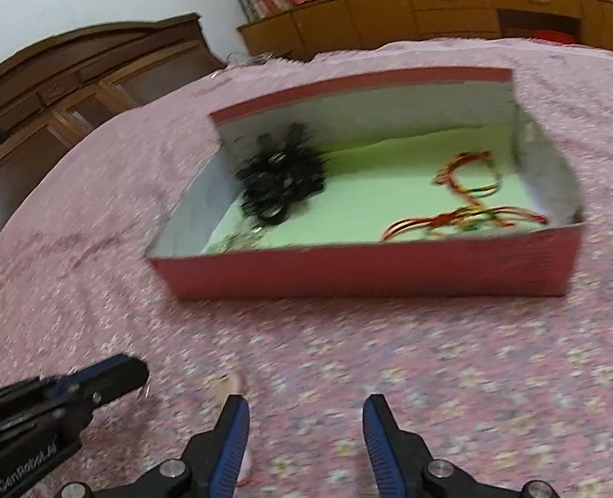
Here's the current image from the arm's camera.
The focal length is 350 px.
Question: Is the spot at [244, 234] nearer to the camera than the spot at [491, 409], or the other way round?
Answer: The spot at [491, 409]

Question: Tell me the distance from the viewpoint to the spot at [31, 139].
Answer: Approx. 32.4 inches

Question: Looking at this photo, what's the depth of the spot at [159, 121]?
Answer: Approx. 28.3 inches

Question: Does the spot at [231, 416] appear closer to the camera than the spot at [29, 282] in this picture?
Answer: Yes

Question: What depth would a depth sensor at the camera report for the spot at [567, 187]?
Answer: Approx. 6.5 inches

Question: What is the Euclidean distance between the spot at [159, 121] and the spot at [491, 409]?
Answer: Approx. 32.3 inches

